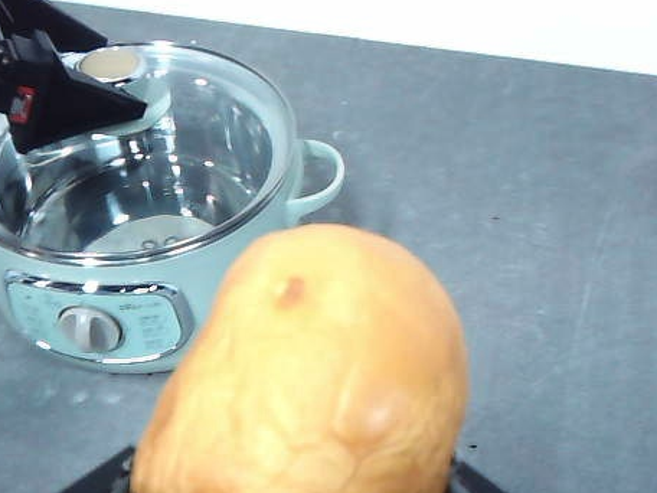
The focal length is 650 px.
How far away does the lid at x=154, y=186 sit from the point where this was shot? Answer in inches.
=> Around 21.9 inches
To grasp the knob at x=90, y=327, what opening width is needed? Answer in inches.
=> Around 1.5 inches
